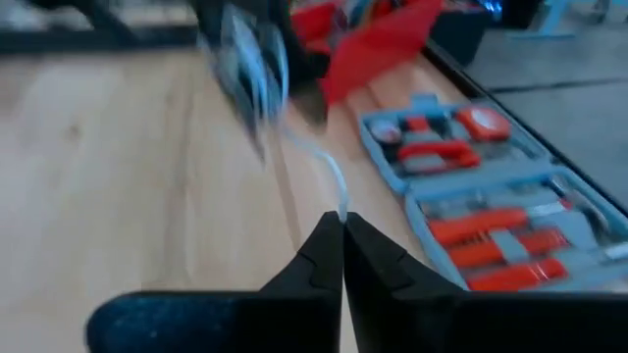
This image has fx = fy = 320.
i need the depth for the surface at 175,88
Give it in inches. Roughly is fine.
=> roughly 18 inches
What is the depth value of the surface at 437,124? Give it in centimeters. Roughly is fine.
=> roughly 40 centimeters
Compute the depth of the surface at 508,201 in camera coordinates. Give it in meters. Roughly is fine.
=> roughly 0.31 meters
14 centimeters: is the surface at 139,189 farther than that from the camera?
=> yes
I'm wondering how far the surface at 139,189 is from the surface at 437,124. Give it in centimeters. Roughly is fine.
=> roughly 35 centimeters
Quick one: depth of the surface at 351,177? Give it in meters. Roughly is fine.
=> roughly 0.35 meters
